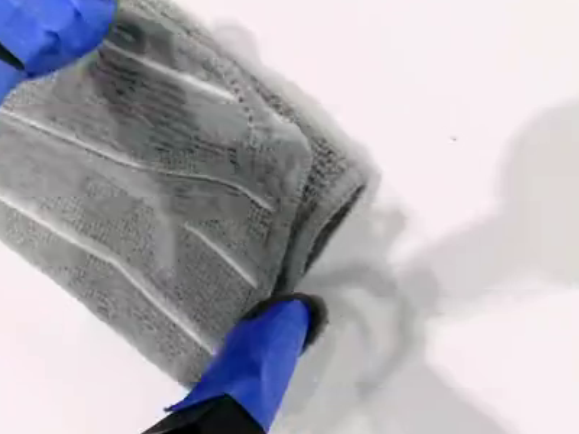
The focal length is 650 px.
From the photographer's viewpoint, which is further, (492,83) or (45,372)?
(45,372)

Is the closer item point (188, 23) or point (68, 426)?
point (188, 23)

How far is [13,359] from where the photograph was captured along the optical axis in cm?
21.7

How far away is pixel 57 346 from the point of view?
20.9cm

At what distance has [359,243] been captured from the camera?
6.79 inches

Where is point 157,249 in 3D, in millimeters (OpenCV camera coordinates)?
(-35, 9, 177)

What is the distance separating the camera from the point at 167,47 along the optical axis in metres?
0.165

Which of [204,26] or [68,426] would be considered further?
[68,426]

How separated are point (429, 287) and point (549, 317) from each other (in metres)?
0.032

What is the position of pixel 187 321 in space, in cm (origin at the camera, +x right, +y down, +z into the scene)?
(-2.8, 2.9, 18.2)

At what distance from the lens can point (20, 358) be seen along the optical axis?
8.49 inches

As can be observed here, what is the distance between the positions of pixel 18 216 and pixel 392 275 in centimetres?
10.7

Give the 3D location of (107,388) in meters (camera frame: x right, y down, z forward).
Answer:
(-0.056, 0.054, 0.209)

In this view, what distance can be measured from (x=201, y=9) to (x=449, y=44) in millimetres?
60

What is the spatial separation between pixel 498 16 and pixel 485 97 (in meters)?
0.018

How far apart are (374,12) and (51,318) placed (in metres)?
0.132

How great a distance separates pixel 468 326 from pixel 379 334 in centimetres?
2.5

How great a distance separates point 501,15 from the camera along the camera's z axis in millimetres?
147

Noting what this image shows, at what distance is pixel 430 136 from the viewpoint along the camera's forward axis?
0.159 meters

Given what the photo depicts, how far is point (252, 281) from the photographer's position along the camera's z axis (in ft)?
0.558

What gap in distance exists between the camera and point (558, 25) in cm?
14.5
